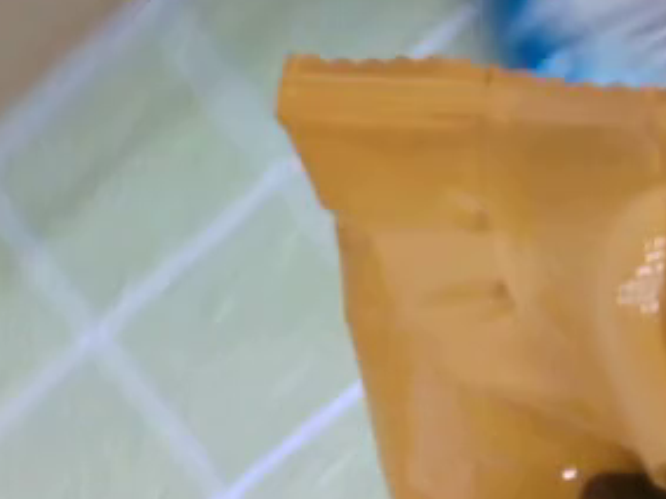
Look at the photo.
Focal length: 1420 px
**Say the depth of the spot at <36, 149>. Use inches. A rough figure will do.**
Close to 11 inches.

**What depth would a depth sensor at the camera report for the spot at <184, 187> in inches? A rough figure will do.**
11 inches or so.

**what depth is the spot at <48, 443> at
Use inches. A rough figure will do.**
Around 11 inches.

